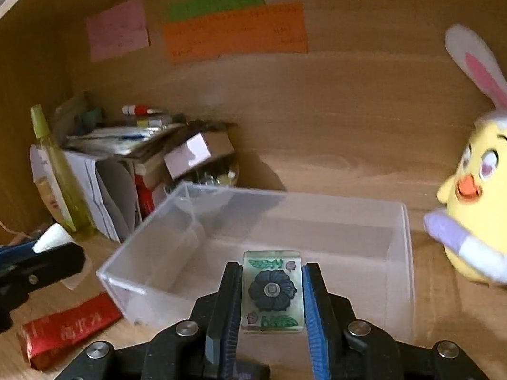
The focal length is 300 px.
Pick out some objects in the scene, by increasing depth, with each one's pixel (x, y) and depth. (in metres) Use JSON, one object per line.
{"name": "red snack packet", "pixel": [44, 341], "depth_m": 0.218}
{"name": "orange paper note", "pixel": [280, 28], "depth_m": 0.322}
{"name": "clear plastic bin", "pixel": [361, 248], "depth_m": 0.322}
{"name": "white cardboard box", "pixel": [203, 148], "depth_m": 0.367}
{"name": "yellow bottle", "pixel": [77, 219], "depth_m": 0.385}

